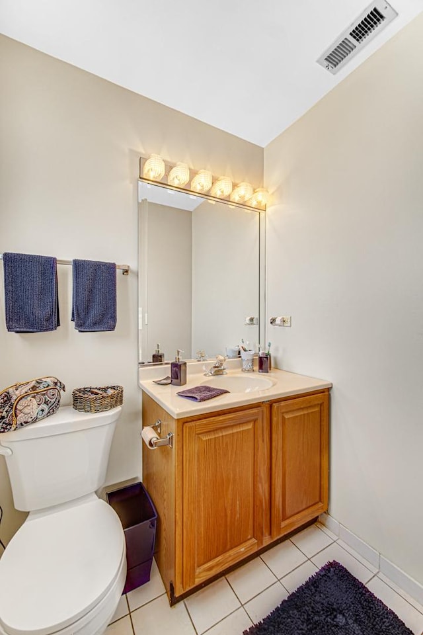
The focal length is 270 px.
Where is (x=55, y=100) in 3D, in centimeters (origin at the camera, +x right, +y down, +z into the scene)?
(-79, -110, 136)

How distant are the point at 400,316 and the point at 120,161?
167 cm

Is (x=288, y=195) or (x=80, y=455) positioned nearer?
(x=80, y=455)

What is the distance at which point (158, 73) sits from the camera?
1.46 metres

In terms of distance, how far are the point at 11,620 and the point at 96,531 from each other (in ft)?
1.05

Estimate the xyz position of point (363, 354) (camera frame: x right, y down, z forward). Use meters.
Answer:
(0.79, 0.19, 1.40)

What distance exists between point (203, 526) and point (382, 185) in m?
1.78

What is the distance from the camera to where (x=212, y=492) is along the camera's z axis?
1.16 metres

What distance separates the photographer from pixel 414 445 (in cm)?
120

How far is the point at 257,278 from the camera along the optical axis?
208 cm

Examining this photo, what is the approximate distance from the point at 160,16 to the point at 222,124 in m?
0.73

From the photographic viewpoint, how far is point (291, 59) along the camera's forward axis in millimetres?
1381

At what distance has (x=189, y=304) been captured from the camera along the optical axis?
70.1 inches

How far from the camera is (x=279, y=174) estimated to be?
6.40 ft

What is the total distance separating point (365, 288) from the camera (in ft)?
4.55

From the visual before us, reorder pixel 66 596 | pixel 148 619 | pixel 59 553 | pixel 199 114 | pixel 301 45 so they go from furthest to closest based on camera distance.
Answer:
pixel 199 114, pixel 301 45, pixel 148 619, pixel 59 553, pixel 66 596

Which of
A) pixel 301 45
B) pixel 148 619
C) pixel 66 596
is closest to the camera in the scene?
pixel 66 596

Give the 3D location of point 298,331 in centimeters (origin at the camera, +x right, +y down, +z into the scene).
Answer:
(58, 9, 178)

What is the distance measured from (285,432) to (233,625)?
0.77m

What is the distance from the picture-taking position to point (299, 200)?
1785 millimetres

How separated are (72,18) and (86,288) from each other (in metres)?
1.19

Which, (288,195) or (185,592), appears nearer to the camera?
(185,592)

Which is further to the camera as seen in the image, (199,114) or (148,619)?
(199,114)
